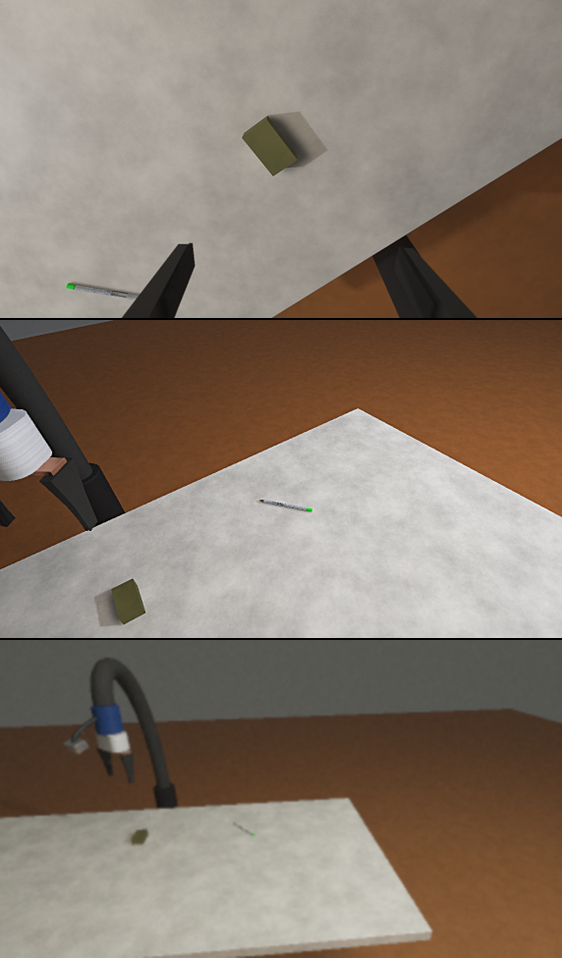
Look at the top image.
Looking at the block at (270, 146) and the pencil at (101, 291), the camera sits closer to the block.
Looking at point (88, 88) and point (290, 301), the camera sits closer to point (88, 88).
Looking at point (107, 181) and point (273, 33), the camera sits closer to point (273, 33).
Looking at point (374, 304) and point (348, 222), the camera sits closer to point (348, 222).
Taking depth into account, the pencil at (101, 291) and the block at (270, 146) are 35 centimetres apart.
